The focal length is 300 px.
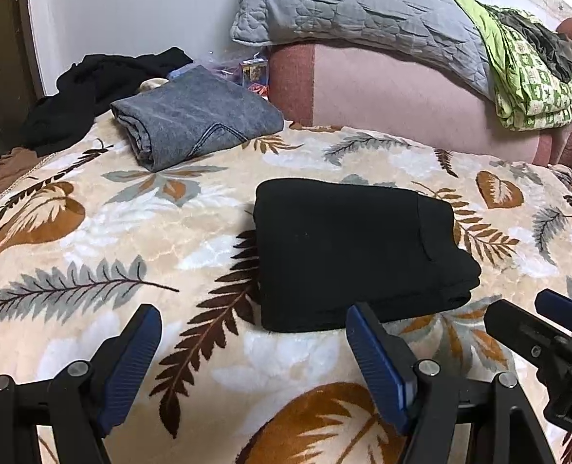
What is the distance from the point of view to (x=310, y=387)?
0.659ft

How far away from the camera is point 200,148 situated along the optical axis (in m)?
0.41

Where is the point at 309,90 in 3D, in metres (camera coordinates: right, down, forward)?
(0.054, -0.289, 0.566)

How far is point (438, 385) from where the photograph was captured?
68mm

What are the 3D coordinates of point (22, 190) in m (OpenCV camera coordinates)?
(-0.405, -0.063, 0.328)

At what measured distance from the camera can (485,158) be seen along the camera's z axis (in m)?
0.57

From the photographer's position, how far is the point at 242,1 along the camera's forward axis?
1.545 ft

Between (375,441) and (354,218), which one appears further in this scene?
(354,218)

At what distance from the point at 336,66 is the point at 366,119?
0.419 ft

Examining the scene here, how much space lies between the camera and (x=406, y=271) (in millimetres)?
237

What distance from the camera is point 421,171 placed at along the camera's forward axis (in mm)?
457

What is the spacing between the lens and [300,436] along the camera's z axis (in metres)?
0.17

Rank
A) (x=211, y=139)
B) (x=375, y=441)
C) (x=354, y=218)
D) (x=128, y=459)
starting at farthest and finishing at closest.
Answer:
(x=211, y=139), (x=354, y=218), (x=375, y=441), (x=128, y=459)

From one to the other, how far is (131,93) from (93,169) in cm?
30.2

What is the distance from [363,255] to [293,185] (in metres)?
0.10

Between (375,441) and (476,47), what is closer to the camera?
(375,441)

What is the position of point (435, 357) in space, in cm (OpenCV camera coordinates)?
(13.5, 11.0, 22.5)

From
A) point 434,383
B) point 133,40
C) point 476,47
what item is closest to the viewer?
point 434,383

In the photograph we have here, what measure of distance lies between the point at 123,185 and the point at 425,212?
0.37 m

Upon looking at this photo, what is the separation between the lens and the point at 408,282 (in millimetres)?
228

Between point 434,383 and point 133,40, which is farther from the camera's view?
point 133,40

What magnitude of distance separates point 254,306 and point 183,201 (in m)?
0.16

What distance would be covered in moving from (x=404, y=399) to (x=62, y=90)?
73.7 centimetres
